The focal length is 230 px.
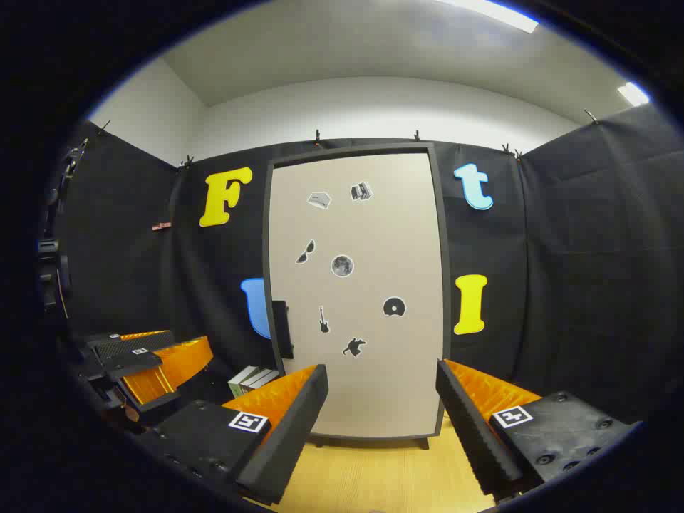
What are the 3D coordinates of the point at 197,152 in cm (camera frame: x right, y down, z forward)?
(-88.3, -68.3, 102.7)

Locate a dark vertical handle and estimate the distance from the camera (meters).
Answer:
(281, 329), 0.453 meters

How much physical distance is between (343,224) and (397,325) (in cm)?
25.4

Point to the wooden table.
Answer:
(382,477)

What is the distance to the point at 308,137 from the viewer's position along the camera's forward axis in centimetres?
112.8

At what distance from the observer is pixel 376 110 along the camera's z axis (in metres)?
1.102

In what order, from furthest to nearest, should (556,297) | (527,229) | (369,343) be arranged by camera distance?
1. (527,229)
2. (556,297)
3. (369,343)

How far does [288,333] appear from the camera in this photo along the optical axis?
45.0 centimetres

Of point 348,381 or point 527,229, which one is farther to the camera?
point 527,229

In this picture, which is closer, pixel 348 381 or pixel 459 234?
pixel 348 381

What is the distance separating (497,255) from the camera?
0.906 m

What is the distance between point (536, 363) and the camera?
0.757m

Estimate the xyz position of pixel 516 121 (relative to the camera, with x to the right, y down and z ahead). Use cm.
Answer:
(112.8, -108.2, 95.8)

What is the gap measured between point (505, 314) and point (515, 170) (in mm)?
893

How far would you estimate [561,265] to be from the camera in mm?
681

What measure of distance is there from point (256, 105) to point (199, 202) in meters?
0.789

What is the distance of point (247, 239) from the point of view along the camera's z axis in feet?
3.232

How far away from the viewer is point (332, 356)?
0.437m

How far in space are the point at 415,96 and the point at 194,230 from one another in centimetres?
154.5
